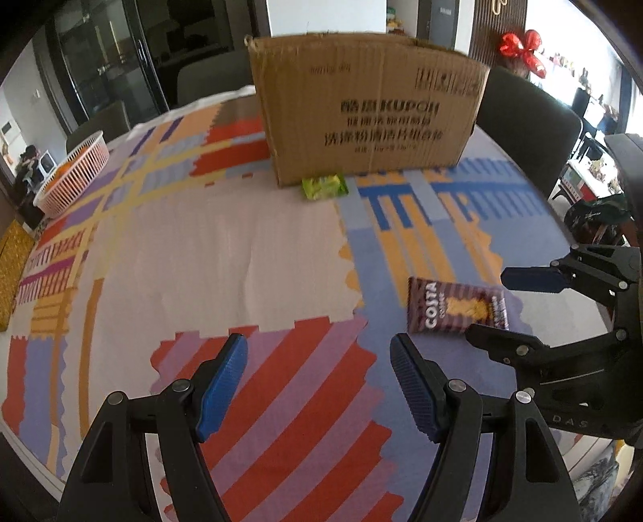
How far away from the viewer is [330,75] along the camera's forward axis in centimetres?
15.0

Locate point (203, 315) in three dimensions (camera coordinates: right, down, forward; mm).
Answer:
(-94, 35, 185)

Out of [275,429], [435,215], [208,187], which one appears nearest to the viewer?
[275,429]

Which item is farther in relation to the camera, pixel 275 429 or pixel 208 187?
pixel 208 187

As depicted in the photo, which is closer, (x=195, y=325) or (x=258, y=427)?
(x=258, y=427)

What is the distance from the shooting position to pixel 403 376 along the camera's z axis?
9.7 centimetres

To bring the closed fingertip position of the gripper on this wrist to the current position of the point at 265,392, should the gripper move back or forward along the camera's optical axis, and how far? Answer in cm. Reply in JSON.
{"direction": "forward", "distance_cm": 2.4}

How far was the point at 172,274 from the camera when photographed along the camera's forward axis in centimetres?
20.8

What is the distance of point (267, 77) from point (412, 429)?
0.28 metres

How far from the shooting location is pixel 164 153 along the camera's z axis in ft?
1.12

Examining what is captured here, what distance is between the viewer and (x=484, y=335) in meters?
0.12

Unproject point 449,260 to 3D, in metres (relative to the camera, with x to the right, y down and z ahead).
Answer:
(0.117, -0.011, 0.198)

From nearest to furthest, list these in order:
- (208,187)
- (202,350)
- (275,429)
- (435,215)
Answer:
(275,429) → (202,350) → (435,215) → (208,187)

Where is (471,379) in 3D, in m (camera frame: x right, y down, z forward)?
(0.114, 0.079, 0.146)

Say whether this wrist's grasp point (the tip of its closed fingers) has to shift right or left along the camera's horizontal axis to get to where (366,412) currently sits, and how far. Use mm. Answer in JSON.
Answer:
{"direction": "right", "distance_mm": 32}

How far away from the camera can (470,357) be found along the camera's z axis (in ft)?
0.51

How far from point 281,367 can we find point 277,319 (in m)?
0.04

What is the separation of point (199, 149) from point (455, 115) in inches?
14.21

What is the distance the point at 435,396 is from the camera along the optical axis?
69 millimetres

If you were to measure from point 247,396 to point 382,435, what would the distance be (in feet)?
0.32

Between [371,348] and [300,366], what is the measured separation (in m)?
0.05

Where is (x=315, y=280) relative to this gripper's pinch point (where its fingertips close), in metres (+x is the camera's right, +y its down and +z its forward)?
(-0.002, -0.029, 0.065)

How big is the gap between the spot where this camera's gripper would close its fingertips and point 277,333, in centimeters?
5.5

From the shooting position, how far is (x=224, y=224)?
23.4 cm

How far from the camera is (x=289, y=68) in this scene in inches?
5.48

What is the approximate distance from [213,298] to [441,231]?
8.51 inches

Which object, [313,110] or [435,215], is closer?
[313,110]
